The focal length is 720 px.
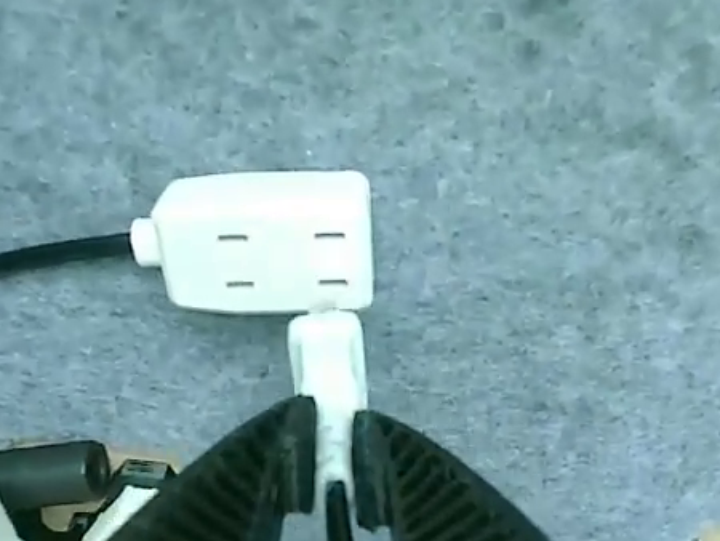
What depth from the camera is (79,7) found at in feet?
0.512

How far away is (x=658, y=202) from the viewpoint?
0.587 feet

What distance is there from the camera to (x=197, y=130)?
16.9 centimetres

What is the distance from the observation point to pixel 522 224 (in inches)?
7.14

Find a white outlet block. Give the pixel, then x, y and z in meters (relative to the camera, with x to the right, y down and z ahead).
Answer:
[268, 242], at (-0.020, -0.006, 0.162)

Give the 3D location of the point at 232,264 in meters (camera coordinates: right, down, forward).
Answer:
(-0.029, -0.001, 0.165)

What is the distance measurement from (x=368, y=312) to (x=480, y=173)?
1.88 inches

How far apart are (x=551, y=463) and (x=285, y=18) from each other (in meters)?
0.148

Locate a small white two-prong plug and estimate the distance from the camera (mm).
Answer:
(327, 367), 142 mm

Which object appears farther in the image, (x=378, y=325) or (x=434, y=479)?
(x=378, y=325)

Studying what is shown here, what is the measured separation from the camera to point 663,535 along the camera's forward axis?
22.9 centimetres

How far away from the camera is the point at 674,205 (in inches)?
7.06

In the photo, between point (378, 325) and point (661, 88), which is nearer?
point (661, 88)

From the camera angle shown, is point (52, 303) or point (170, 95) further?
point (52, 303)

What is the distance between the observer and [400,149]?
0.565 feet

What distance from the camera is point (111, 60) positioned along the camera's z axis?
16.1 cm

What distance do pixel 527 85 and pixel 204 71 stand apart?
7.3 cm

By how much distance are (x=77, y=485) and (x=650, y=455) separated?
0.169 metres

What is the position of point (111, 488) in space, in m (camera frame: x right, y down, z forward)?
(-0.074, 0.065, 0.217)
